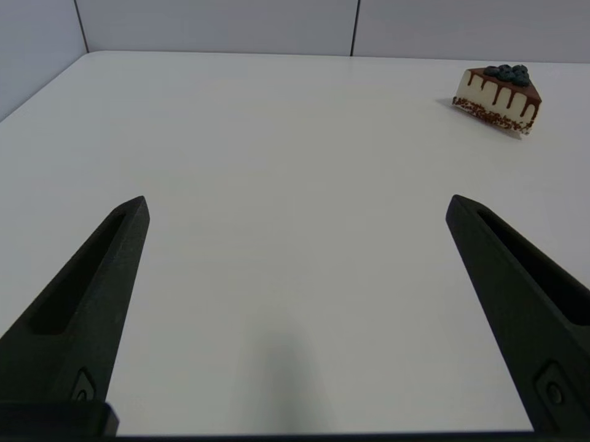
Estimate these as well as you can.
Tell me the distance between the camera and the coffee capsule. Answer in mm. No coffee capsule in this image
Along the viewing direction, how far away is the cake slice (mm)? About 428 mm
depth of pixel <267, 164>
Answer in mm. About 355 mm
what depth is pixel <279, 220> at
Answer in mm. About 293 mm
